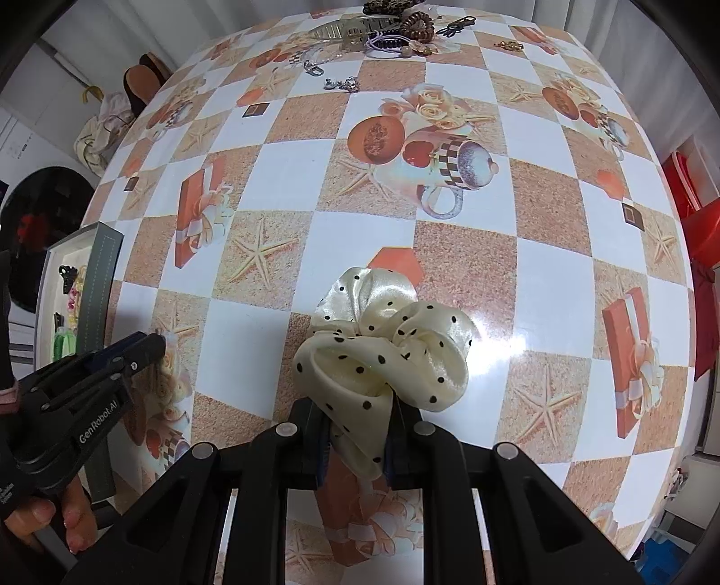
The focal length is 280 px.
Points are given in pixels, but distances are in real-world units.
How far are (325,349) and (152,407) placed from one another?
0.185m

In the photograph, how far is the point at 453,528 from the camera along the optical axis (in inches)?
1.62

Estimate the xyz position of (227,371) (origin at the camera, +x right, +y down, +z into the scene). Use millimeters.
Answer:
(-82, 42, 164)

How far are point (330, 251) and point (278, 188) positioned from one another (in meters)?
0.068

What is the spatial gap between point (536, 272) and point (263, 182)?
199mm

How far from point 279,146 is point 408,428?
0.216 metres

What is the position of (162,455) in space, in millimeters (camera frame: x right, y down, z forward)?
(-156, 121, 162)

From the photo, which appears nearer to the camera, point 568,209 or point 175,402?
point 568,209

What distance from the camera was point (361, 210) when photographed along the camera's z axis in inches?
6.59

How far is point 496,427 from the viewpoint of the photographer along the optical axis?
0.425 ft

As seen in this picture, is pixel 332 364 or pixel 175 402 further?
pixel 175 402

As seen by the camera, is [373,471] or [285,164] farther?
[285,164]

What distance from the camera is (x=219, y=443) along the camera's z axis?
156mm

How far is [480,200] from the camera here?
0.507ft

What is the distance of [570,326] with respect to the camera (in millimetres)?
130

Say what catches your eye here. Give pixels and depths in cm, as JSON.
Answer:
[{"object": "scrunchie", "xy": [383, 350], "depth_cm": 9.1}]

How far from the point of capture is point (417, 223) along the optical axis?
0.523 ft

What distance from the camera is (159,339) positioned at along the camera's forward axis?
0.568 ft
